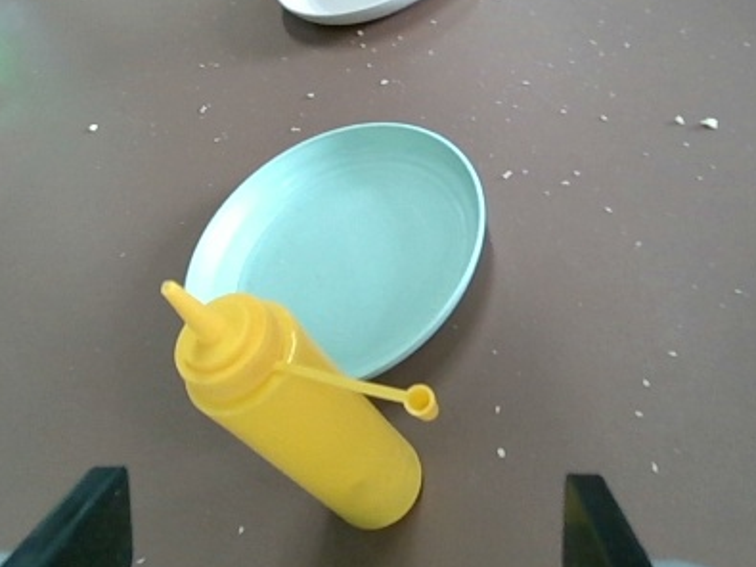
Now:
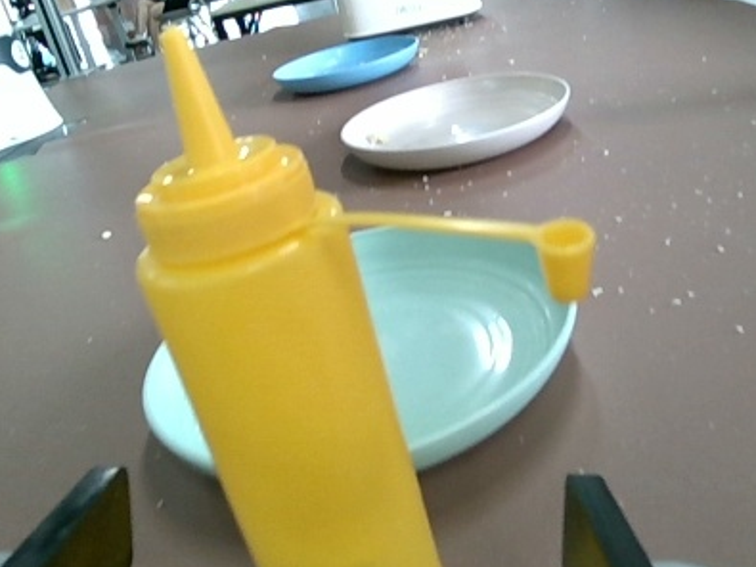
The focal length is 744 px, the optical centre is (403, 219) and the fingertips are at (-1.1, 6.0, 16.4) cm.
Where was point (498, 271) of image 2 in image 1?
[429, 164]
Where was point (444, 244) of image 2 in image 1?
[385, 140]
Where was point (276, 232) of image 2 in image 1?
[269, 376]
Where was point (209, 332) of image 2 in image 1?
[247, 429]
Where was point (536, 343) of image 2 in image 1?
[462, 240]
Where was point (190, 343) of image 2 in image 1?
[238, 432]
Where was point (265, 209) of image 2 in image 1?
[260, 368]
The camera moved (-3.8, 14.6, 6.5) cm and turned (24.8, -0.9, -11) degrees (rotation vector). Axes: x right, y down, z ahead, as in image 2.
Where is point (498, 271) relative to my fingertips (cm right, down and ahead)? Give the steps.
Match in image 1: (429, 164)
Lens distortion: small
Without the rotation = (429, 164) rotated by (-24.8, 0.9, 11) degrees = (421, 504)
Parallax in y = 504 − 271 = 233 px
Pixels from centre = 504 − 219 = 285 px
Depth = (focal length × move down − pixels from centre × move ahead) / parallax = (744 × 14.6 − 285 × 6.5) / 233 = (10862.4 − 1852.5) / 233 = 9009.9 / 233 = 38.7 cm
Right of the camera = (x − centre x) × depth / focal length = (498 − 403) × 38.7 / 744 = 4.9 cm
Down from the camera = (y − centre y) × depth / focal length = (271 − 219) × 38.7 / 744 = 2.7 cm
Offset = (right, down, depth) − fingertips = (4.9, 2.7, 38.7) − (-1.1, 6.0, 16.4) = (6.0, -3.3, 22.3) cm
Between the fingers? no
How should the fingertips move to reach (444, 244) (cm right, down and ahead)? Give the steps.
Match in image 1: (385, 140)
Lens distortion: small
Without the rotation = (385, 140) rotated by (-24.8, 0.9, 11) degrees = (380, 468)
Parallax in y = 468 − 244 = 224 px
Pixels from centre = 468 − 219 = 249 px
Depth = (focal length × move down − pixels from centre × move ahead) / parallax = (744 × 14.6 − 249 × 6.5) / 224 = (10862.4 − 1618.5) / 224 = 9243.9 / 224 = 41.3 cm
Right of the camera = (x − centre x) × depth / focal length = (444 − 403) × 41.3 / 744 = 2.3 cm
Down from the camera = (y − centre y) × depth / focal length = (244 − 219) × 41.3 / 744 = 1.4 cm
Offset = (right, down, depth) − fingertips = (2.3, 1.4, 41.3) − (-1.1, 6.0, 16.4) = (3.4, -4.6, 24.9) cm
Between the fingers? no
